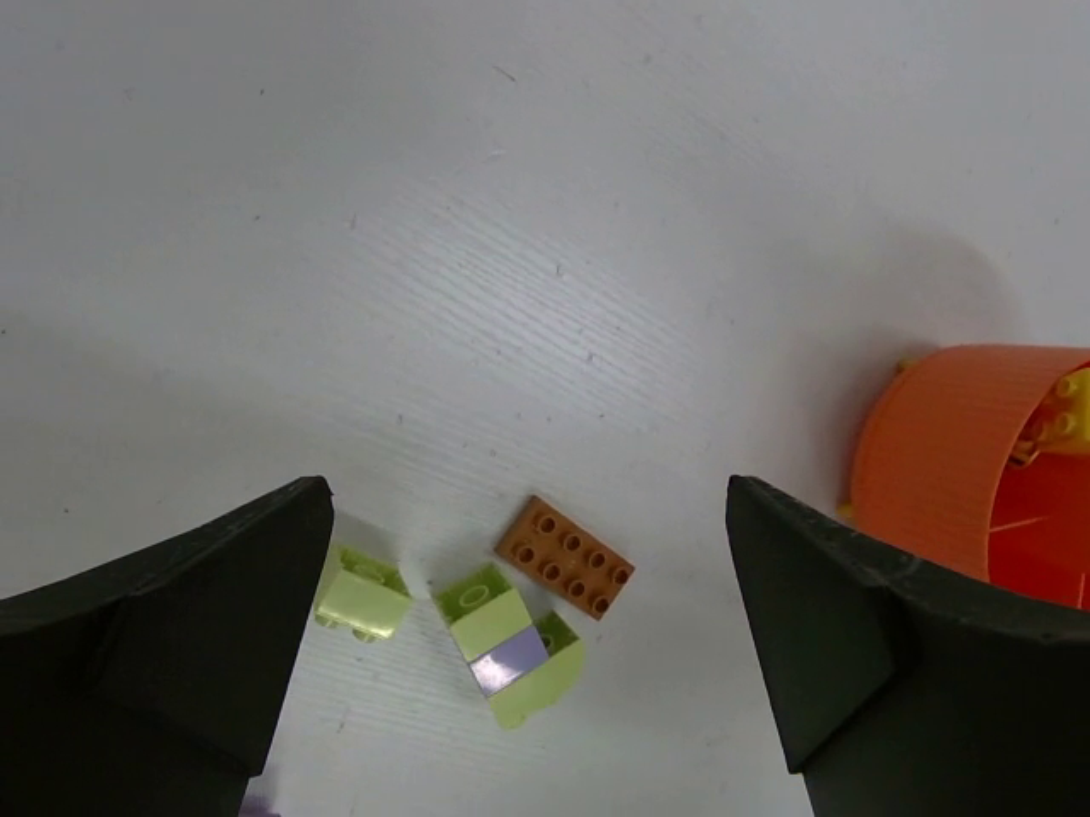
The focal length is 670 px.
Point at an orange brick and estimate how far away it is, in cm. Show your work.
Position in the image: (547, 545)
Edge pixels: (546, 586), (585, 530)
Apparent size = √((585 − 546)² + (586 − 530)²) = 68 px
Physical size ≈ 3.1 cm
Depth = focal length × physical size ÷ apparent size = 670 × 3.1 ÷ 68 = 30.5 cm
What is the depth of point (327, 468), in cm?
26.9
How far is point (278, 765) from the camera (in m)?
0.279
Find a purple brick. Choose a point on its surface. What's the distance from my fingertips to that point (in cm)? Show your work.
Where the fingertips would meet: pixel (523, 490), depth ≈ 14.9 cm
Purple brick: pixel (520, 654), depth ≈ 28.0 cm
Ahead = object depth − fingertip depth = 28.0 − 14.9 = 13.1 cm
Right of the fingertips ≈ -0.7 cm
Down from the fingertips ≈ 8.4 cm
Distance = √(ahead² + right² + down²) = √(13.1² + (-0.7)² + 8.4²) = 15.6 cm
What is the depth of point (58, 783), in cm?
7.1
